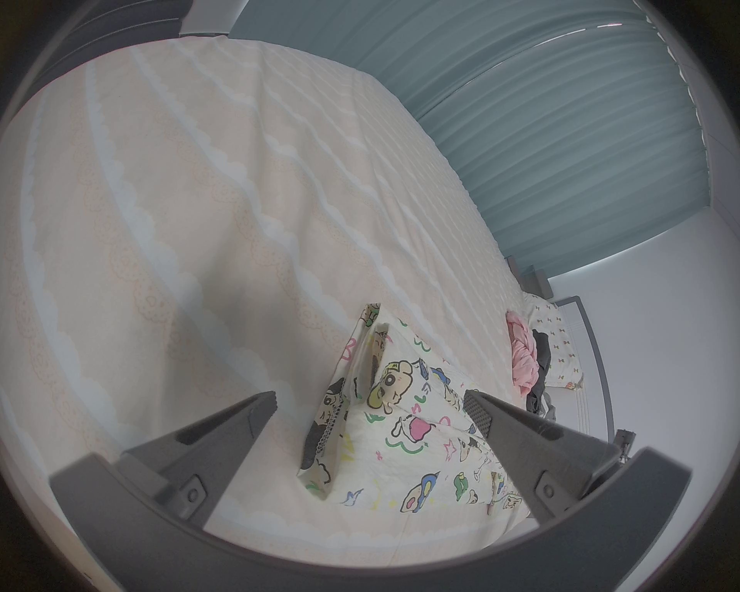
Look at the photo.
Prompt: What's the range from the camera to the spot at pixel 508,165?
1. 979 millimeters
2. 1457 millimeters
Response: 1

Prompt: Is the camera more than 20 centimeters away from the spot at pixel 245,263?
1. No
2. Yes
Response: 1

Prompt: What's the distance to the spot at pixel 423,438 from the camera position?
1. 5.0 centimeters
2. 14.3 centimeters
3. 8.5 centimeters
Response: 2

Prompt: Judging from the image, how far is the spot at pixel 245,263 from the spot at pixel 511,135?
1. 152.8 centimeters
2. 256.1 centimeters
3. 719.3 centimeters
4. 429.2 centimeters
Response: 1

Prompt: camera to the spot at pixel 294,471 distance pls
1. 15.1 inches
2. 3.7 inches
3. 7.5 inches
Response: 2

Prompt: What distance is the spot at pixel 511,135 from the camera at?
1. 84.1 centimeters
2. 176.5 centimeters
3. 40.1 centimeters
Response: 1

